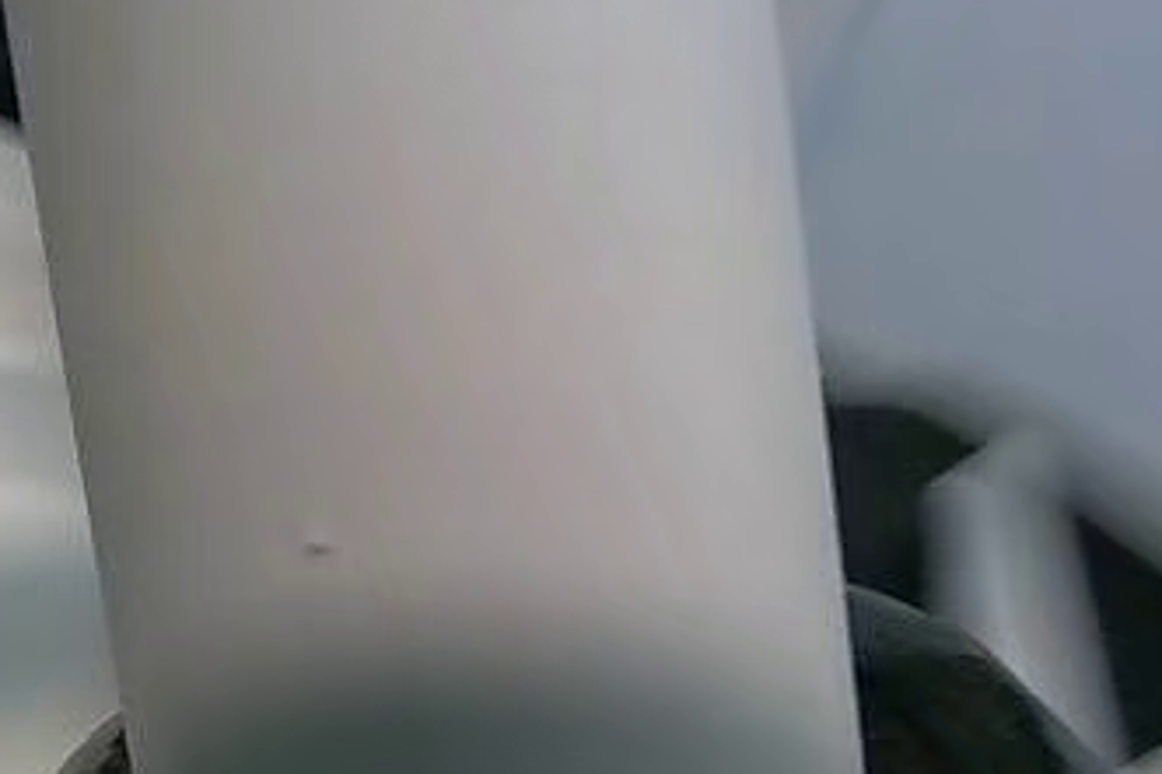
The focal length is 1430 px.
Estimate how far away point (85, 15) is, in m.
0.061
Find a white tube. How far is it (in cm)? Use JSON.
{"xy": [390, 15], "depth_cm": 5.7}
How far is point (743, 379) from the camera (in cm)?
6.2
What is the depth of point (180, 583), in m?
0.062
